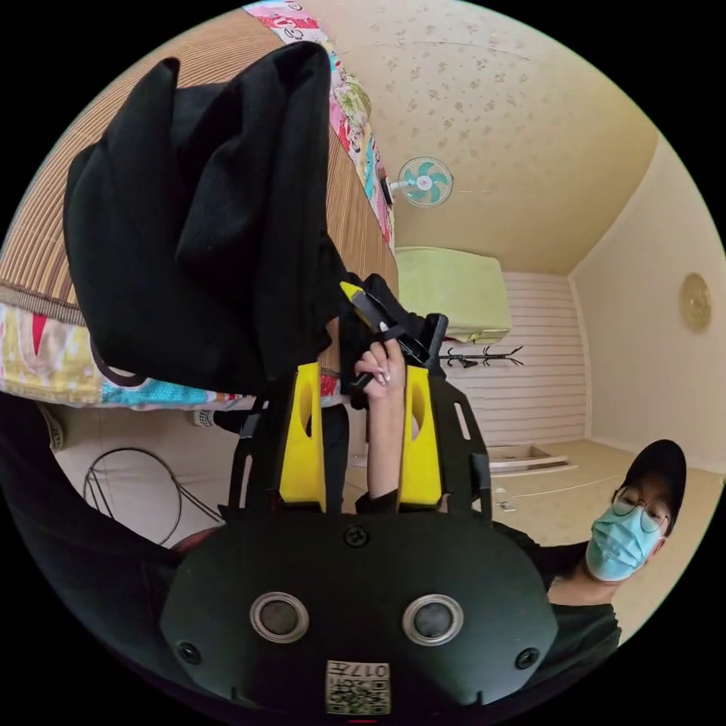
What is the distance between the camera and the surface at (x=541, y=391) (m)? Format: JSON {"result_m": 2.16}
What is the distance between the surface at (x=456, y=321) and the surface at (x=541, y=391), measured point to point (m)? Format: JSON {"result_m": 1.48}
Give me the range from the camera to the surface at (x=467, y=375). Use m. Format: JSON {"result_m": 2.44}
